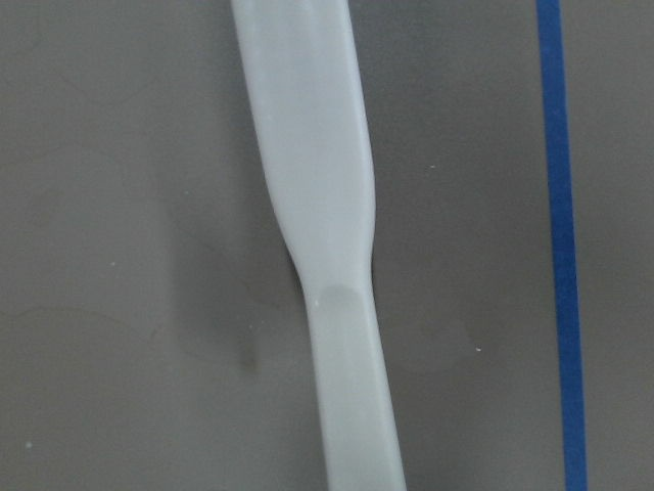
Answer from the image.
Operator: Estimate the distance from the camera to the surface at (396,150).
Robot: Roughly 211 mm
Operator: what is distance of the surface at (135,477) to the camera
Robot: Roughly 226 mm
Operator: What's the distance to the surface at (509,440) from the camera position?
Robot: Roughly 217 mm
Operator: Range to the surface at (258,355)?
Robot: Roughly 220 mm
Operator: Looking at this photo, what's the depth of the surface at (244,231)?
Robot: Roughly 217 mm
